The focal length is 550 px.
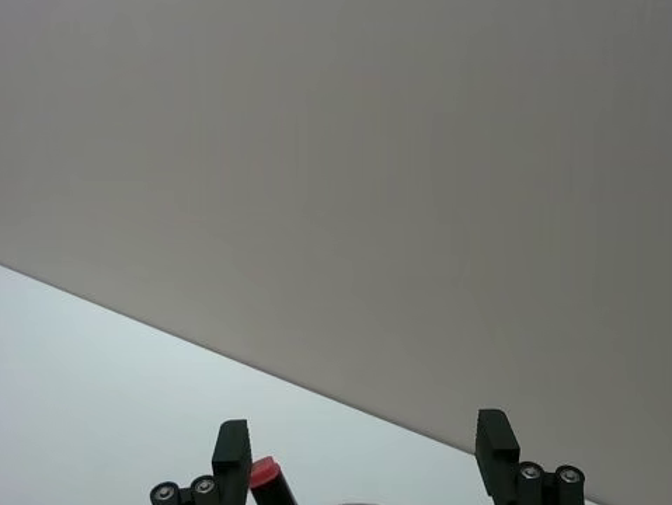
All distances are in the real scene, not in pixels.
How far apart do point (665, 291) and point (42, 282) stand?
2.070 feet

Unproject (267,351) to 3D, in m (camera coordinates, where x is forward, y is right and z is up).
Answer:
(0.501, -0.062, -0.090)

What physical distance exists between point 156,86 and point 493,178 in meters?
0.28

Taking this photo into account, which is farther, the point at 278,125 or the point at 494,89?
the point at 278,125

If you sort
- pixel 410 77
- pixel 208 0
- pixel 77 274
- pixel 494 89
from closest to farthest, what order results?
pixel 494 89
pixel 410 77
pixel 208 0
pixel 77 274

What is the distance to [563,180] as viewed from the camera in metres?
0.31

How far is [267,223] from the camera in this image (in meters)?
0.44

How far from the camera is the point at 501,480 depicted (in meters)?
0.15

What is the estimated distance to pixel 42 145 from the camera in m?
0.56

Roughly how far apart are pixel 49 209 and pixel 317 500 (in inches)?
16.69

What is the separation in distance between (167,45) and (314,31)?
0.13 m

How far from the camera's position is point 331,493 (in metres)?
0.39

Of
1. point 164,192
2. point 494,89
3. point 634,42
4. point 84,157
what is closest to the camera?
point 634,42

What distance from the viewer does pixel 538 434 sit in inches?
14.96

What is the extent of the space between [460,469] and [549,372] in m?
0.11

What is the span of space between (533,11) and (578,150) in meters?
0.08

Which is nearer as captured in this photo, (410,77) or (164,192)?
(410,77)

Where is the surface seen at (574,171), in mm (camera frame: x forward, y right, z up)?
(301, 131, 44)

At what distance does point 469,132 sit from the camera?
32.6cm

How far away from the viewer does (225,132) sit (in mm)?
428

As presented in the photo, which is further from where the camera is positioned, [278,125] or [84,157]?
[84,157]

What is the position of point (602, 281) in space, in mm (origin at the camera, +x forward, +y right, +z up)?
(316, 155, -17)

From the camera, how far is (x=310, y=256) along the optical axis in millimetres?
431
